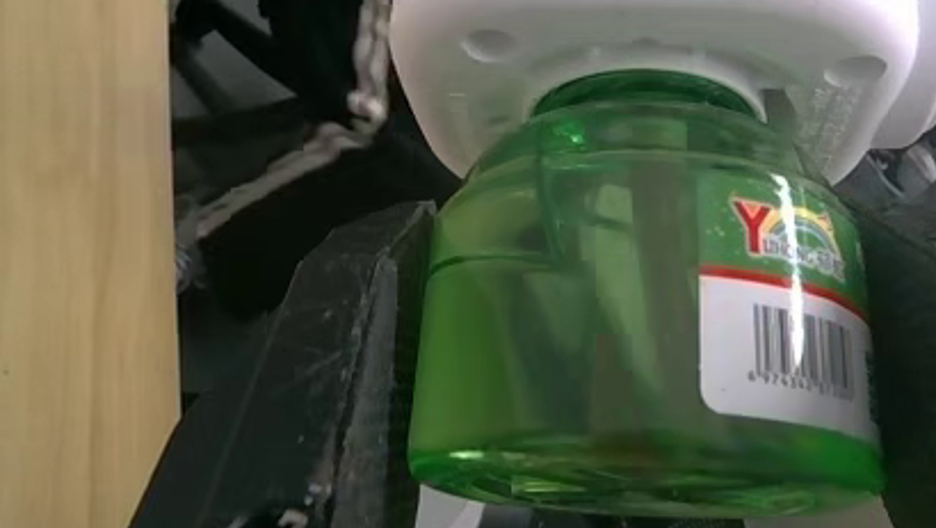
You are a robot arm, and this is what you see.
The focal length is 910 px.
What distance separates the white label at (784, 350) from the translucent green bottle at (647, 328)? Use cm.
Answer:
1.1 centimeters
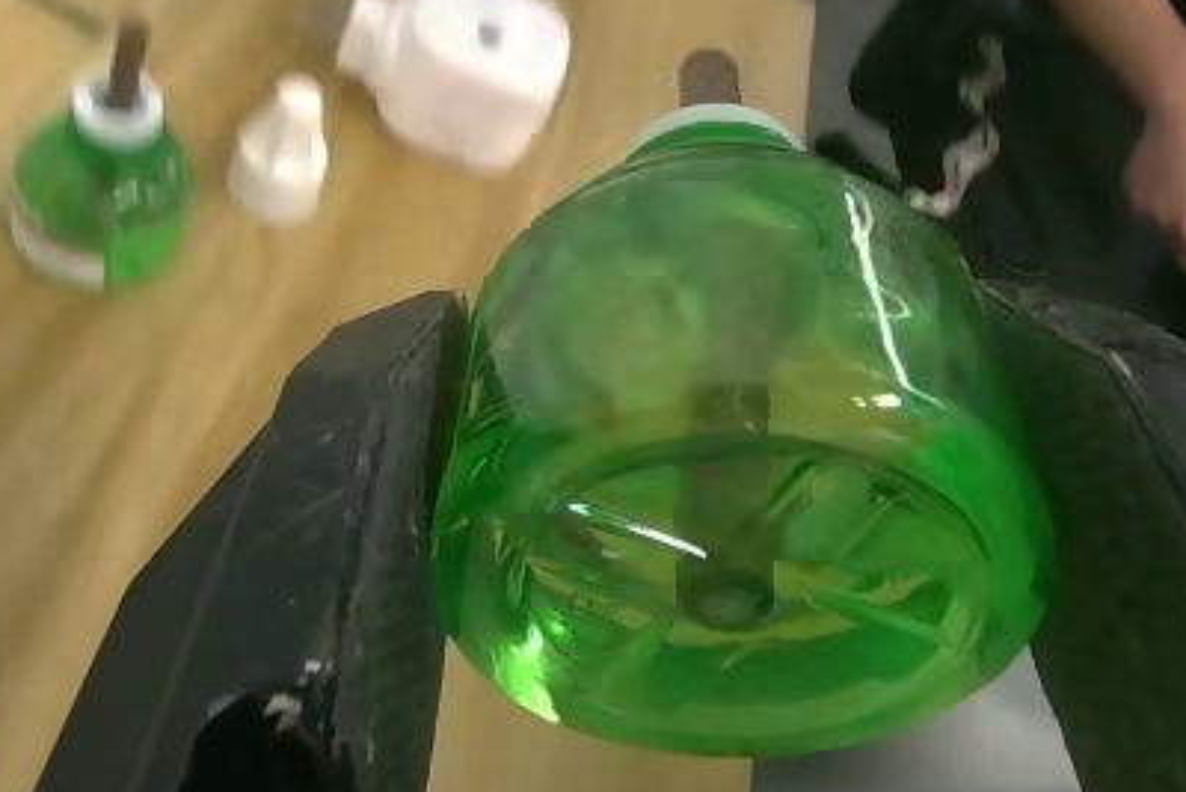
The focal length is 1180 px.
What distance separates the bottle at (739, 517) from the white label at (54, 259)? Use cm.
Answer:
25.9 centimeters
